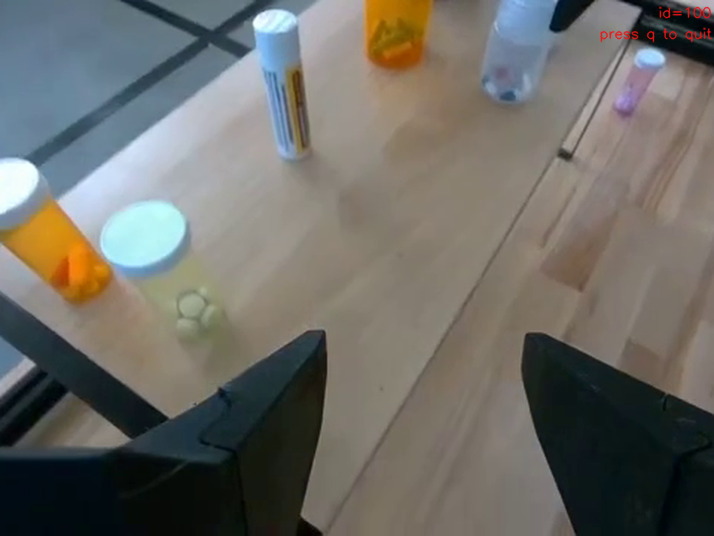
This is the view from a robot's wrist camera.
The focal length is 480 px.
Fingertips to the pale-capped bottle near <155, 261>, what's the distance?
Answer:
It measures 9.4 cm.
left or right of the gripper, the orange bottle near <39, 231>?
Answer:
The answer is left.
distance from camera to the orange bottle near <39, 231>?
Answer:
17.0 cm from the camera.
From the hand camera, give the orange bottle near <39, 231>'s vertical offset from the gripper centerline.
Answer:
The orange bottle near <39, 231> is 1.1 cm up.
